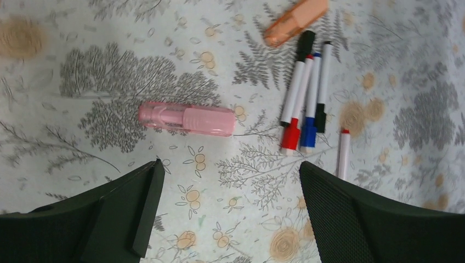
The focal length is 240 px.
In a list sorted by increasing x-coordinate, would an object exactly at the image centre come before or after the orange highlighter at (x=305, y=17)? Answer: before
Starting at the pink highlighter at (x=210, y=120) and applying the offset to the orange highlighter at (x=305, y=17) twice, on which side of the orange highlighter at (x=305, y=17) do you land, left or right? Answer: right
